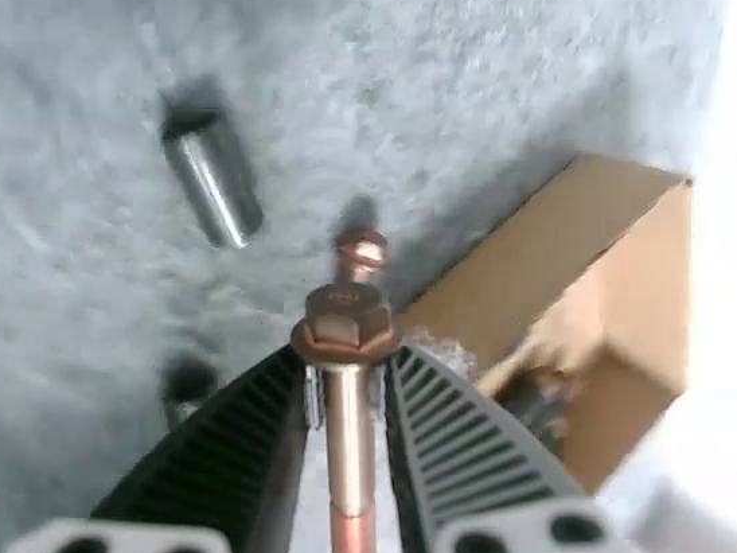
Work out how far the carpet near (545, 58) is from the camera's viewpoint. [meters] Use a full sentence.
Looking through the camera, the carpet near (545, 58) is about 0.245 m away.

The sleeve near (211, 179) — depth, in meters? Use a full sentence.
The estimated depth of the sleeve near (211, 179) from the camera is 0.162 m.

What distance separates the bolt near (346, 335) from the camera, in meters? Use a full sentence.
Seen from the camera, the bolt near (346, 335) lies at a depth of 0.107 m.

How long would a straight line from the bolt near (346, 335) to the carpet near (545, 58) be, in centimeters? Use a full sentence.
The distance from the bolt near (346, 335) to the carpet near (545, 58) is 18.6 cm.

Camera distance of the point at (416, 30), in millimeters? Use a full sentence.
The point at (416, 30) sits 201 mm from the camera.

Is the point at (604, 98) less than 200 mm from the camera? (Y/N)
N

